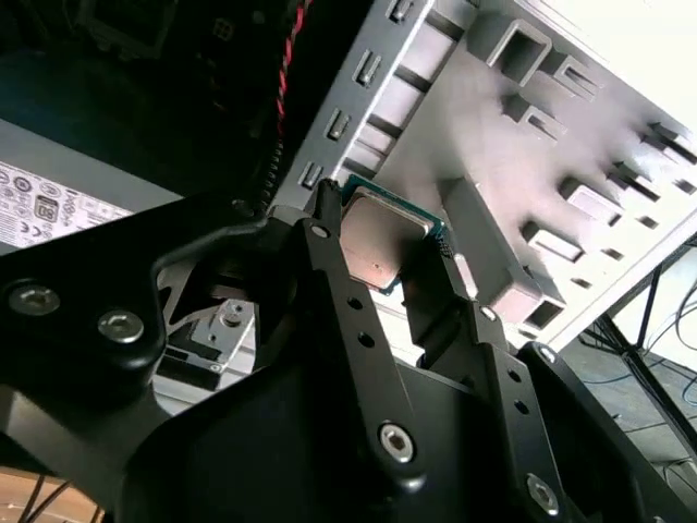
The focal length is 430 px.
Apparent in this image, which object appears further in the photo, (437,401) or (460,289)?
(460,289)

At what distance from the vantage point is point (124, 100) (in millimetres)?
230

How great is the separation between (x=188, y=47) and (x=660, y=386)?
136.2 cm

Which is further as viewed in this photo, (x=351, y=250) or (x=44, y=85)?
(x=44, y=85)

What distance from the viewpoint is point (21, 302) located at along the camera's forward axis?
61 millimetres

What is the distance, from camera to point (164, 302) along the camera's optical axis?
9.0cm

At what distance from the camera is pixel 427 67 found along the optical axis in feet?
1.004

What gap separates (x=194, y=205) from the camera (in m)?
0.100

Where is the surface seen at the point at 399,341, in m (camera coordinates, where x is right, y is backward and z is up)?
(0.055, -0.464, -0.089)

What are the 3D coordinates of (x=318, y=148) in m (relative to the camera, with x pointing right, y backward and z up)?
(-0.011, -0.160, 0.041)

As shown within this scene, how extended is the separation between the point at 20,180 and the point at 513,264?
0.251 meters

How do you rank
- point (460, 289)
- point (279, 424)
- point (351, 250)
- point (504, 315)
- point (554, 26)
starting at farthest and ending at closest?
point (554, 26), point (504, 315), point (351, 250), point (460, 289), point (279, 424)

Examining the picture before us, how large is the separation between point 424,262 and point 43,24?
28.3 cm

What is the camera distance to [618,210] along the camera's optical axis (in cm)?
35.7

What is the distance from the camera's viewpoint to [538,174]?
349mm

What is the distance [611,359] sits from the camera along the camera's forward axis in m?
1.748

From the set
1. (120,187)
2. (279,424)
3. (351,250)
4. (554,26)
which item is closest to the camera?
(279,424)

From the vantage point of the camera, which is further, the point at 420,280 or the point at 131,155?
the point at 131,155

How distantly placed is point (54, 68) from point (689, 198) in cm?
47.8

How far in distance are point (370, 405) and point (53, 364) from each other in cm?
4.6

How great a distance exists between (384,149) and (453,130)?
0.054m

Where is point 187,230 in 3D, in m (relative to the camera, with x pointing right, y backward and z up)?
(-0.034, -0.091, 0.006)

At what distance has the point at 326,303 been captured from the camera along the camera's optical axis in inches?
3.42
